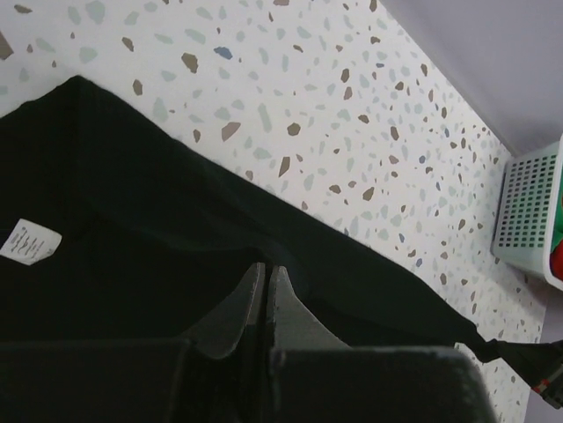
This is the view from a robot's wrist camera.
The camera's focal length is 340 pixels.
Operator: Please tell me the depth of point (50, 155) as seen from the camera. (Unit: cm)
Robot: 26.3cm.
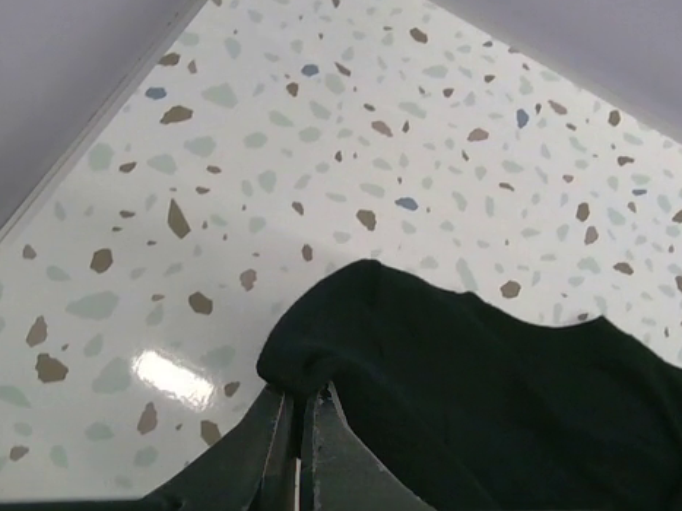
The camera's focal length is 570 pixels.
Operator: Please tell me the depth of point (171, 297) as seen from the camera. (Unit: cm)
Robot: 40.1cm.
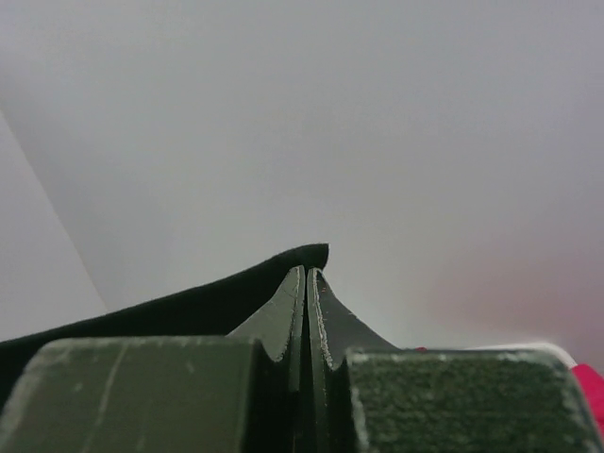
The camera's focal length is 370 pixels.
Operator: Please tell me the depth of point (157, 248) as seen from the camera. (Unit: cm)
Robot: 86.6cm.
